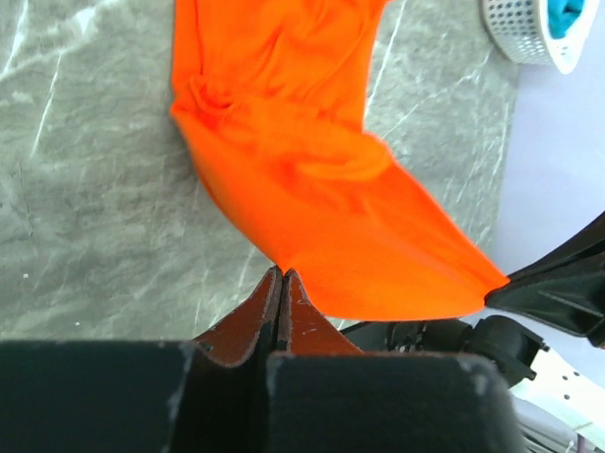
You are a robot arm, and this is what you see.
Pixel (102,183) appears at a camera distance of 9.4 inches.
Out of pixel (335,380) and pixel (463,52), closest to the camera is pixel (335,380).
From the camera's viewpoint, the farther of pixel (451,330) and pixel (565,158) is pixel (565,158).
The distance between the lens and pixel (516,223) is 29.2 inches.
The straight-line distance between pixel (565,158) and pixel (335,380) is 31.7 inches.
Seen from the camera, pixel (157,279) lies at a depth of 10.8 inches.
